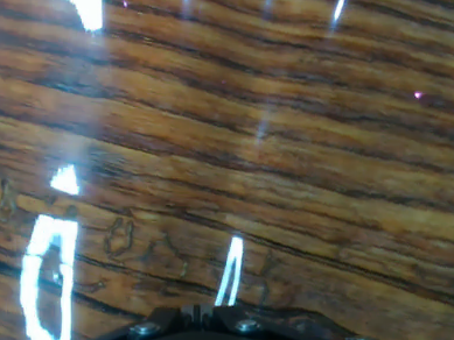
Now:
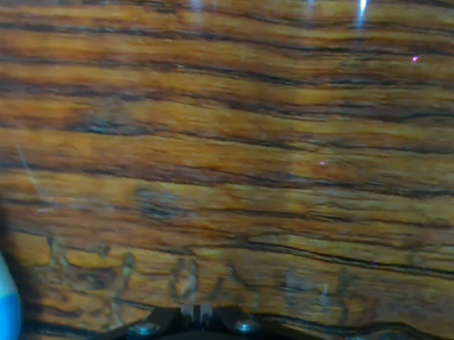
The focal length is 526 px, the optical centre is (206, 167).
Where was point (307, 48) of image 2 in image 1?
[270, 39]
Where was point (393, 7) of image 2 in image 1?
[356, 13]
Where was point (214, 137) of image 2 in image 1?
[168, 110]
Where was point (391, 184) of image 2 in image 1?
[330, 180]
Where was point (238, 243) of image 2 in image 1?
[175, 213]
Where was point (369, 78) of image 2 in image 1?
[324, 76]
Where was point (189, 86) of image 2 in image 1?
[153, 59]
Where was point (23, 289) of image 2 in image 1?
out of view
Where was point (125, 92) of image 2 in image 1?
[93, 55]
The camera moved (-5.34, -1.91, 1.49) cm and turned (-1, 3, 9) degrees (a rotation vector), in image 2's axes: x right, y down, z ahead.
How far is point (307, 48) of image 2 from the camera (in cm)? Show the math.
In image 1: (270, 39)
Lens distortion: small
Without the rotation = (270, 39) rotated by (1, -3, -9) degrees = (221, 23)
Disparity in x = 221 − 307 = -86 px
Pixels from centre = 221 − 206 = 15 px
Depth = (focal length × move right − pixels from centre × move ahead) ÷ disparity = (526 × (-5.34) − 15 × 1.49) ÷ (-86) = (-2808.84 − 22.35) ÷ (-86) = -2831.19 ÷ (-86) = 32.9 cm
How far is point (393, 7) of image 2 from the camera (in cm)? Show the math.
In image 1: (356, 13)
Lens distortion: small
Without the rotation = (356, 13) rotated by (1, -3, -9) degrees = (301, -14)
Disparity in x = 301 − 393 = -92 px
Pixels from centre = 301 − 206 = 95 px
Depth = (focal length × move right − pixels from centre × move ahead) ÷ disparity = (526 × (-5.34) − 95 × 1.49) ÷ (-92) = (-2808.84 − 141.55) ÷ (-92) = -2950.39 ÷ (-92) = 32.1 cm
